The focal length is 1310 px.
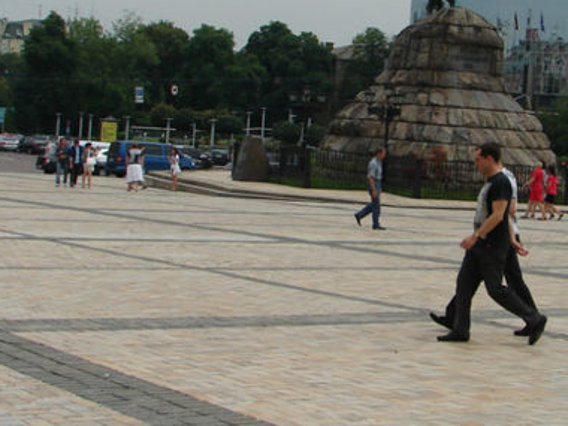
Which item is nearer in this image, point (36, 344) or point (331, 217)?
point (36, 344)

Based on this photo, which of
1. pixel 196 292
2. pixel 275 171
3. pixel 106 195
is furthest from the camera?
pixel 275 171

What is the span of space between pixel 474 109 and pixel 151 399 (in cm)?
3084

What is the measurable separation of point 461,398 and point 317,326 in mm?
2818

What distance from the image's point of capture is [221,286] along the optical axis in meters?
13.4

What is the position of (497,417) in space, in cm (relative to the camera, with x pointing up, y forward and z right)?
(-118, 764, 123)

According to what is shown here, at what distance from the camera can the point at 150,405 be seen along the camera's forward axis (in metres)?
7.48

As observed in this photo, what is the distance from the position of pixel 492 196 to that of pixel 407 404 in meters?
2.84

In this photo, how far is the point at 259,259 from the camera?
1659 centimetres

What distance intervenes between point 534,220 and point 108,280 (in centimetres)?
1987

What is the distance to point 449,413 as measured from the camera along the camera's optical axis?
7714 millimetres

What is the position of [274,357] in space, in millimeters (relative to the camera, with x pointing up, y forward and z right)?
(-1000, 9211, -64)

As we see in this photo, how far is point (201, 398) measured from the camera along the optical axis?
7.76 m

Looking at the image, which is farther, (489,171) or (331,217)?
(331,217)

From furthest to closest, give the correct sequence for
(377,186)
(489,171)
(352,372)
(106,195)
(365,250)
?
(106,195), (377,186), (365,250), (489,171), (352,372)

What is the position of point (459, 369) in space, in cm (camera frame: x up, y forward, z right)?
(-109, 920, 122)

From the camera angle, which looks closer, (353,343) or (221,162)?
(353,343)

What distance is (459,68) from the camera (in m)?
38.0

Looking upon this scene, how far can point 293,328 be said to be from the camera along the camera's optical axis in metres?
10.7

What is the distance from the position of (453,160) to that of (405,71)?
3.38m

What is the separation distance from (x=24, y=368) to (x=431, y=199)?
28214mm

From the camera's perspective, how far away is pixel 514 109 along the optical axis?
3892 cm

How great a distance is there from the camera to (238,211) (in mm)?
27894
